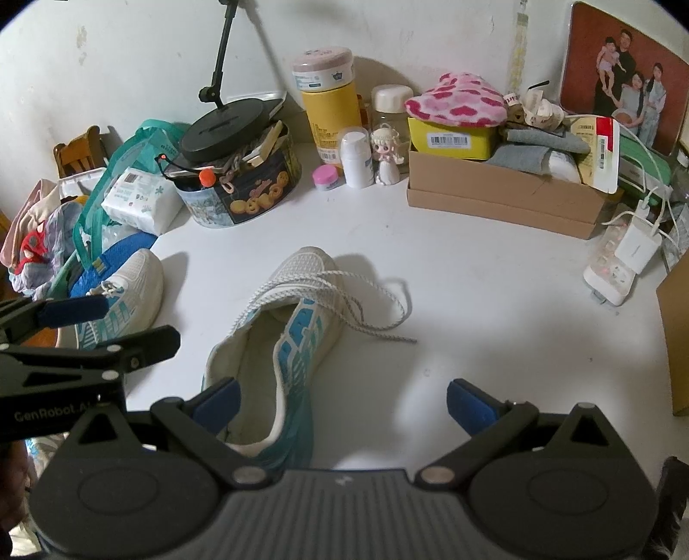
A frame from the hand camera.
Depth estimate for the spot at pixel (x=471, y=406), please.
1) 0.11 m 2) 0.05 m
1

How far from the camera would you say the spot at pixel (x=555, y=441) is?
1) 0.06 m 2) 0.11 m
1

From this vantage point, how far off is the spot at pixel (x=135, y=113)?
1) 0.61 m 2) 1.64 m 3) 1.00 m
1

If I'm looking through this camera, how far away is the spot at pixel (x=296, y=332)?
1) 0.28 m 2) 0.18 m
1

